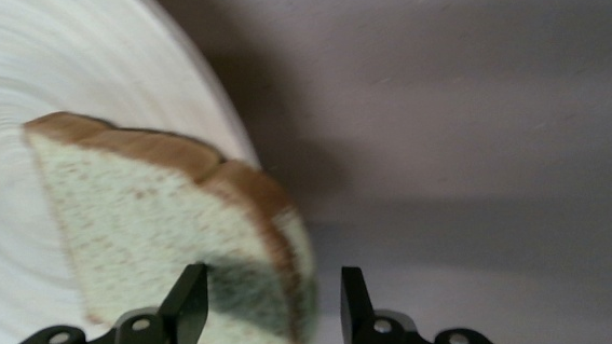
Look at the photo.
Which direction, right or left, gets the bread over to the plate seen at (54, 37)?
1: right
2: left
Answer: 2: left
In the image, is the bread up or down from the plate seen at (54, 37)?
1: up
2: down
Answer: 2: down
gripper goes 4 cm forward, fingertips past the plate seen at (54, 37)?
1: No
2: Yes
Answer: 2: Yes
